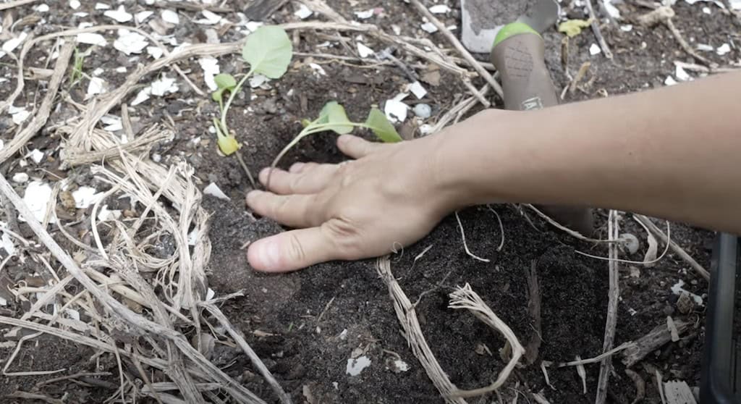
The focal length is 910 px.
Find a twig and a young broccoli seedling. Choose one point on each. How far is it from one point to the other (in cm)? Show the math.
Twig: pixel (611, 308), depth ≈ 65.6 cm
Young broccoli seedling: pixel (260, 61), depth ≈ 75.7 cm
Difference in the image plane ≈ 32.9 cm
Depth difference = 75.7 − 65.6 = 10.1 cm
Distance = √(difference in the image plane² + depth difference²) = √(32.9² + 10.1²) = 34.4 cm
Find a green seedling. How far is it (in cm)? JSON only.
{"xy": [341, 127], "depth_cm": 75.0}
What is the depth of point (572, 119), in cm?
55.7
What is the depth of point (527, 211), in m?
0.692
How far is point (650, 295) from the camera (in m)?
0.677
